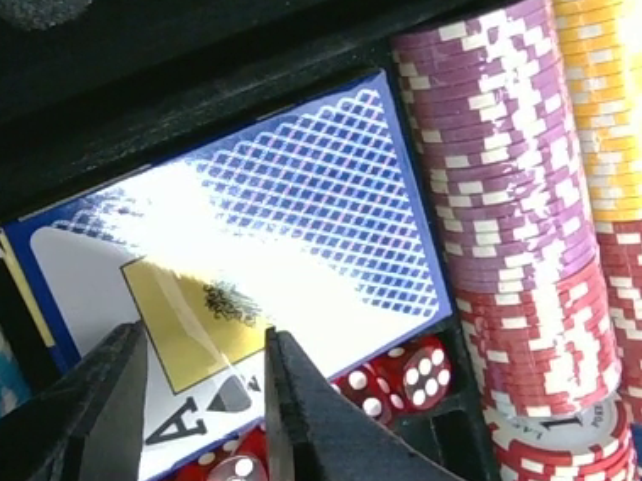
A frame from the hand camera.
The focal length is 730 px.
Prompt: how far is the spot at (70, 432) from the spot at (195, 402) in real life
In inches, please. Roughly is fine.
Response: My estimate is 3 in.

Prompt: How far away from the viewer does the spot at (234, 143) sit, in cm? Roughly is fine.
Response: Depth: 15 cm.

